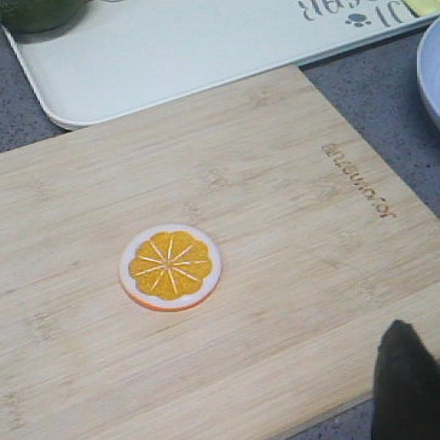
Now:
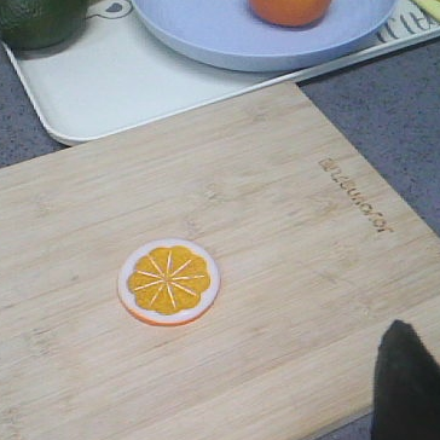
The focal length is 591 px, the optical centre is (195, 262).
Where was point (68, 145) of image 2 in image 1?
[68, 130]
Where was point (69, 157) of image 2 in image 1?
[70, 142]
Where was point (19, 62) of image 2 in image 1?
[19, 46]
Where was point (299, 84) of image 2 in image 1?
[302, 67]
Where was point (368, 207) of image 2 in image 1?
[370, 192]
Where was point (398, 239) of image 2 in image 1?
[401, 225]
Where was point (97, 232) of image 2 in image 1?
[98, 217]
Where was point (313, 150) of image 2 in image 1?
[316, 135]
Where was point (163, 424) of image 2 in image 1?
[165, 409]
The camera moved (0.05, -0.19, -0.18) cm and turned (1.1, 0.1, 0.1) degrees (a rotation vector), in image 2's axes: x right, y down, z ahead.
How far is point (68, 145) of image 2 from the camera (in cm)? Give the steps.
Match in image 1: (68, 130)
Lens distortion: small
Without the rotation = (68, 130) rotated by (-1.1, -0.1, -0.1) degrees = (67, 142)
Shift in y = 142 − 145 = -3 px, too small to triangulate
Estimated depth ≈ 42.6 cm
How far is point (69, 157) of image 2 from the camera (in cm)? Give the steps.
Match in image 1: (70, 142)
Lens distortion: small
Without the rotation = (70, 142) rotated by (-1.1, -0.1, -0.1) degrees = (69, 154)
Shift in y = 154 − 157 = -3 px, too small to triangulate
Estimated depth ≈ 39.7 cm
